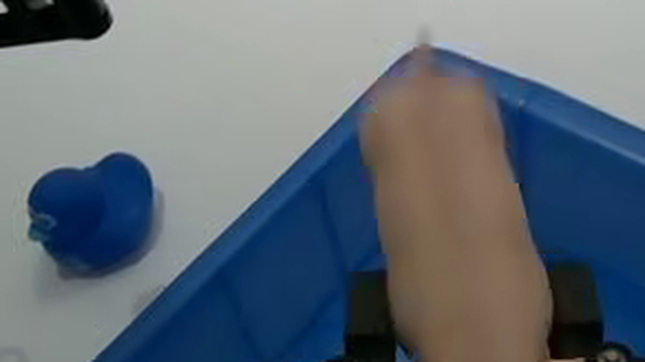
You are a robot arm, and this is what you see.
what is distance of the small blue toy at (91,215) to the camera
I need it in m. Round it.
0.34 m
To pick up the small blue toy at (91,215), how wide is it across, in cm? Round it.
5 cm
